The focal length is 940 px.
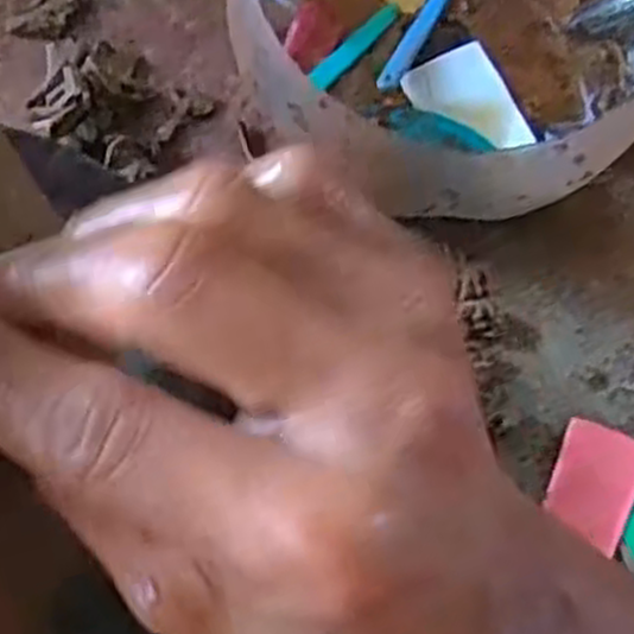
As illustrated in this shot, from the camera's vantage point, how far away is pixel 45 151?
1.486 ft

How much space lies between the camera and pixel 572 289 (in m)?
0.56

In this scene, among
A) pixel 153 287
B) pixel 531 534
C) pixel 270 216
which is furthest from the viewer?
pixel 531 534

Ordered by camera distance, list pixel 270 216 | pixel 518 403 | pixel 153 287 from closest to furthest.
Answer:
pixel 153 287 < pixel 270 216 < pixel 518 403

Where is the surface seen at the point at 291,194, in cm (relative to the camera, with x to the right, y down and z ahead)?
(-0.5, -2.5, 19.4)

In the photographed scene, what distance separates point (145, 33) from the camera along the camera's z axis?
1.926 ft

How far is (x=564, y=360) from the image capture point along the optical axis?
54.8cm

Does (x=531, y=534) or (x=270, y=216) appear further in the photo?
(x=531, y=534)

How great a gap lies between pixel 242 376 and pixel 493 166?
312 millimetres

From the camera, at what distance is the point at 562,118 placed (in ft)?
1.83

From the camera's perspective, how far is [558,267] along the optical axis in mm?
558

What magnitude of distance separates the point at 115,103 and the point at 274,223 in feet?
1.33

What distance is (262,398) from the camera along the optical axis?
16.8 centimetres

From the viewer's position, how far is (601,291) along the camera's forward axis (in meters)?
0.56

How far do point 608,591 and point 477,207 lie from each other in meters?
0.26

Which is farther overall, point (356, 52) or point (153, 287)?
point (356, 52)

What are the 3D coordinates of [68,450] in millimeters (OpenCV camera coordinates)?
(-43, 23, 160)

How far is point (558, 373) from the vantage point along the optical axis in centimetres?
54.6

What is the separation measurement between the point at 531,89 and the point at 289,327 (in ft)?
1.47

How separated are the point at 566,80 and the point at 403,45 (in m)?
0.10

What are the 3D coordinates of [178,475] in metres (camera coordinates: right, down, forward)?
(-0.024, 0.027, 0.158)

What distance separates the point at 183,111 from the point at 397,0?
5.81 inches
